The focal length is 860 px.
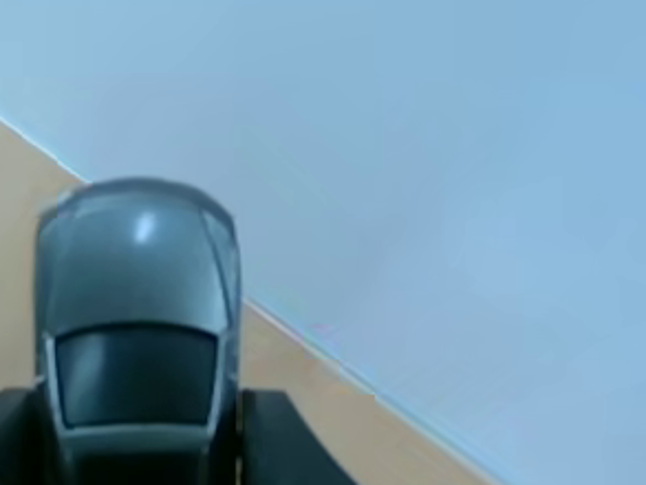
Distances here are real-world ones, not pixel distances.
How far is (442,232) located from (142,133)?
0.106m

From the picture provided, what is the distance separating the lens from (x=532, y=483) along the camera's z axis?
0.309 metres

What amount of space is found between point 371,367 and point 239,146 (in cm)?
10.2

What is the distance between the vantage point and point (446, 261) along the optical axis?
0.785 feet

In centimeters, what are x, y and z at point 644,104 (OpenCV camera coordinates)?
(6.1, -2.7, 16.8)

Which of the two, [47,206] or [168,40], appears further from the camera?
[47,206]

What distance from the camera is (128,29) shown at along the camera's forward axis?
9.27 inches

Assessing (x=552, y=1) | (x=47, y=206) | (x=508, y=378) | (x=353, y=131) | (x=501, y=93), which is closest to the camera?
(x=552, y=1)

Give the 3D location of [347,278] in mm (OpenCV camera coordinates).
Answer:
(7, 11, 272)

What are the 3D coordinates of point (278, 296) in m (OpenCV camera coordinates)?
(-0.016, 0.019, 0.307)

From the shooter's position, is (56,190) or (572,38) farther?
(56,190)

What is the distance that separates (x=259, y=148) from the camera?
0.807 feet

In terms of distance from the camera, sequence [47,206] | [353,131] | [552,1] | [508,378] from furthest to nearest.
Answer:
[47,206] > [508,378] > [353,131] > [552,1]

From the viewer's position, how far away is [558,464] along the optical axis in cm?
28.9

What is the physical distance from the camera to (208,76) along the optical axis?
0.761ft

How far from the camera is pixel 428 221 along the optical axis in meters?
0.230

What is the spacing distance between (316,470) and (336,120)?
139 mm

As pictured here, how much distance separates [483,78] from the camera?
18.4 cm

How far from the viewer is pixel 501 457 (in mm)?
309

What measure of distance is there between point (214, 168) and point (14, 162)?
0.098 metres

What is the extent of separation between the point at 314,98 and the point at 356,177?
0.027 m

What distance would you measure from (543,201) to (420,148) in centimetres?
3.1

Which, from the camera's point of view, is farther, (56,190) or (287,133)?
(56,190)
